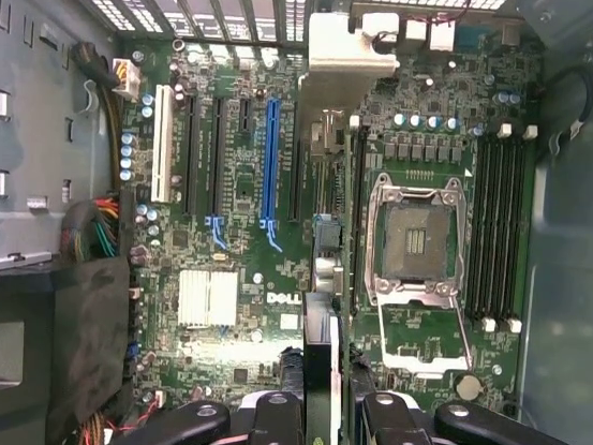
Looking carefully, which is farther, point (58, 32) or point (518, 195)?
point (518, 195)

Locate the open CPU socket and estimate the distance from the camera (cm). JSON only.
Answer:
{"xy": [421, 237], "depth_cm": 32.7}

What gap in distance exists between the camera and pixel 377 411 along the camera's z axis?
0.323 ft

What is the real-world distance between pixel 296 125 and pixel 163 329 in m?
0.189

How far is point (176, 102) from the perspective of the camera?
32.3 cm

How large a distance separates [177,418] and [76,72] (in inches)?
10.06

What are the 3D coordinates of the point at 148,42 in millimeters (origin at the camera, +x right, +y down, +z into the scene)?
(-112, -137, 324)

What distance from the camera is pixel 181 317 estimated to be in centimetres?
32.4

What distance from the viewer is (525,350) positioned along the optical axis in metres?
0.324

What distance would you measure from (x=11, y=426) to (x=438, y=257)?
28.8cm

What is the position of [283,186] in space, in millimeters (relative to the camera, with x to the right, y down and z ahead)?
(-10, -28, 326)

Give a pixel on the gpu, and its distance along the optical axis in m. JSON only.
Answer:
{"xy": [321, 349], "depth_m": 0.130}

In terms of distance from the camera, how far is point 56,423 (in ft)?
0.729

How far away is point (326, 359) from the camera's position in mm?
129

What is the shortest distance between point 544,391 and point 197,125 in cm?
32.2

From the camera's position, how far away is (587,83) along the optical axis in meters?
0.272

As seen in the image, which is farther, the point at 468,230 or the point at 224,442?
the point at 468,230

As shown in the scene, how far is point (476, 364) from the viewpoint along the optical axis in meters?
0.331

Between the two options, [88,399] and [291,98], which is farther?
[291,98]
